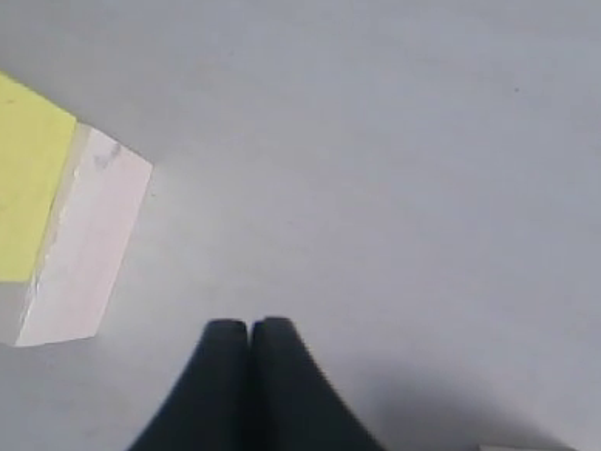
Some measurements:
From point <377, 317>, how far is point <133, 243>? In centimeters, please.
~11.0 cm
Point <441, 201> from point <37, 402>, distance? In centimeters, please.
~19.3 cm
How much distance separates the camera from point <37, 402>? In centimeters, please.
~33.1 cm
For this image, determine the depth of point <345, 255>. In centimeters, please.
~32.4 cm
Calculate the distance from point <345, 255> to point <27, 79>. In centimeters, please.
~16.9 cm
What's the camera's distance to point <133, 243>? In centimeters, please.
~33.3 cm
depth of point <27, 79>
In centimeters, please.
~34.5 cm
